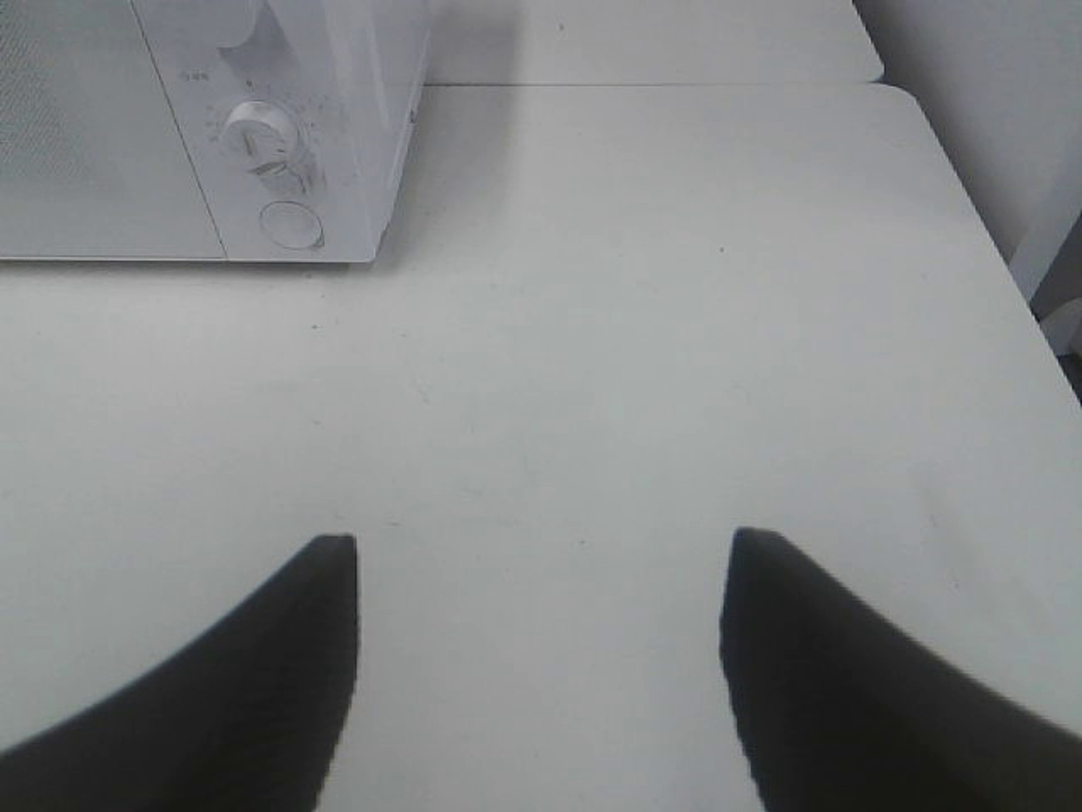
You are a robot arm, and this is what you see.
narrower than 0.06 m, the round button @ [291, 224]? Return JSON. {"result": true}
